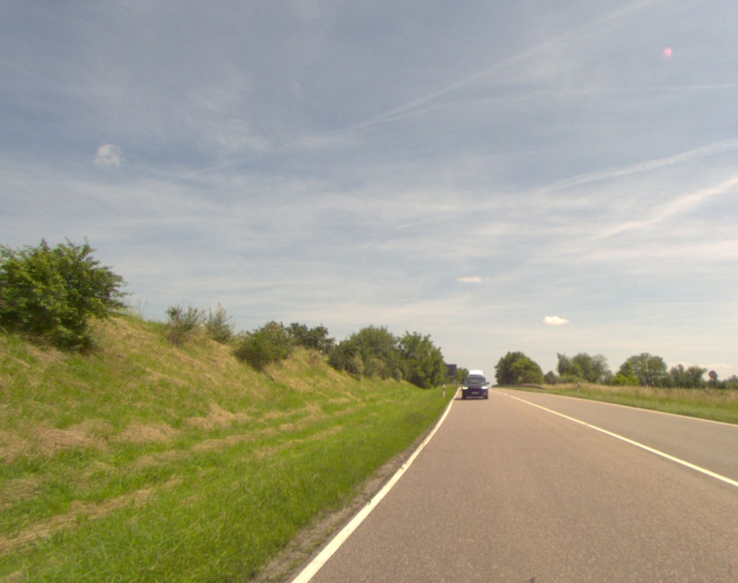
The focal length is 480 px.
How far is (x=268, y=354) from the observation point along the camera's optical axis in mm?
18518

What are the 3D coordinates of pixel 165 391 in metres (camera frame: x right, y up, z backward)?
(-4.53, -2.43, -12.31)

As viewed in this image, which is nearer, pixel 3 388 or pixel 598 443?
pixel 3 388

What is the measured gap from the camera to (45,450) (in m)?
7.86

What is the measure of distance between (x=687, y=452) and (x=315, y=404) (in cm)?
1323

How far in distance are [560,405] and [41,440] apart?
20.7 meters

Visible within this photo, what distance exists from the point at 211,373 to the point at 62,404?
6046 mm

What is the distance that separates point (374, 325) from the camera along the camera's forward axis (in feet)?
229

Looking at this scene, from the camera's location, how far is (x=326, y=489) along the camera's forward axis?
6287 mm

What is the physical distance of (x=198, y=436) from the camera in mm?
10708

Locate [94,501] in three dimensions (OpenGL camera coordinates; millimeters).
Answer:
(-3491, -2803, -6899)

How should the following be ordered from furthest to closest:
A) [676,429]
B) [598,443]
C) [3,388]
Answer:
[676,429] → [598,443] → [3,388]

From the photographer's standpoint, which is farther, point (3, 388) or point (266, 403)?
point (266, 403)

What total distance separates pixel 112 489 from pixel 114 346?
6.87 m

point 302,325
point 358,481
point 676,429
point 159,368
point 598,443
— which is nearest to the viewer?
point 358,481

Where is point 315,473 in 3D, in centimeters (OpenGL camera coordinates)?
(-83, -294, -778)

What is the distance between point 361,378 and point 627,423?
2175cm

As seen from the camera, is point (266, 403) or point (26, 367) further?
point (266, 403)

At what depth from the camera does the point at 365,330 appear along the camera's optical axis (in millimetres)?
68256

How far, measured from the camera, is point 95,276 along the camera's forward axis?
11.9 metres

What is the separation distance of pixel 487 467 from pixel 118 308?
364 inches

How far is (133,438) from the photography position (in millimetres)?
9357

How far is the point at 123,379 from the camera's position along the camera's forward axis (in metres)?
11.9
